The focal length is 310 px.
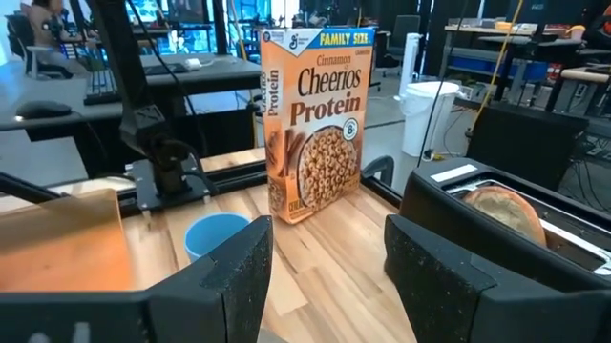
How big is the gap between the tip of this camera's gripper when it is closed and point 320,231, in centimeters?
40.9

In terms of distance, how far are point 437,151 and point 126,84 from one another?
277.3 centimetres

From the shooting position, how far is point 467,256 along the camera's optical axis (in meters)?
0.073

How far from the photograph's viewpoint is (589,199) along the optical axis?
6.821 ft

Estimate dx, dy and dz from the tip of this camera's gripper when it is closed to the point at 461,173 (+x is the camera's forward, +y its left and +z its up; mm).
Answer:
(254, -175, 18)

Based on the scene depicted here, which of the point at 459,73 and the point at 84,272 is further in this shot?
the point at 459,73

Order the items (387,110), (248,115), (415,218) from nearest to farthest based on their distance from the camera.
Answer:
1. (415,218)
2. (248,115)
3. (387,110)

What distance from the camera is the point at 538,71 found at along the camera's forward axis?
11.221 ft

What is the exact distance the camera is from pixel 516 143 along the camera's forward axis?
6.817ft

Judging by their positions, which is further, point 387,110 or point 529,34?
point 387,110

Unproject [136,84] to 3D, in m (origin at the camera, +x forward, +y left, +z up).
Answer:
(0.469, 0.255, 0.136)

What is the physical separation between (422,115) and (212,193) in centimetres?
236.1

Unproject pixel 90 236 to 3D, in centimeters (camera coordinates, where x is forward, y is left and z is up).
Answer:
(47.9, 33.2, -9.9)

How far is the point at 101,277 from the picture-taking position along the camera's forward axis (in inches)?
15.96

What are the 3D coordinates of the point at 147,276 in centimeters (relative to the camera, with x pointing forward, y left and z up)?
(42.1, 21.3, -14.1)

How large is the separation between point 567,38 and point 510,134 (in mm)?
1204

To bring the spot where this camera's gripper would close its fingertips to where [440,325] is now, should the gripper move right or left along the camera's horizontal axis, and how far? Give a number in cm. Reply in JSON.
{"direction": "right", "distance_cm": 2.2}

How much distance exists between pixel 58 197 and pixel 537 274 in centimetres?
61.7

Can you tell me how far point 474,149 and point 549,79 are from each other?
202.7 cm

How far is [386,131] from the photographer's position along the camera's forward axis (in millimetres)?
3284

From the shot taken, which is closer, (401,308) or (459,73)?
(401,308)

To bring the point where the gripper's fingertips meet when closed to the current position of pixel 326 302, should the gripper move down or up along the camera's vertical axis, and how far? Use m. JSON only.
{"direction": "down", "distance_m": 0.143}

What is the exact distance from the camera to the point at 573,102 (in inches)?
93.47

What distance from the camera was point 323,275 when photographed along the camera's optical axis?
1.404 ft

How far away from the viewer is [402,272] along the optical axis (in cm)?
9.2

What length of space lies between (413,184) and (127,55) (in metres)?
0.432

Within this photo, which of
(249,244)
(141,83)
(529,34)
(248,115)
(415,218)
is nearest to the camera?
(249,244)
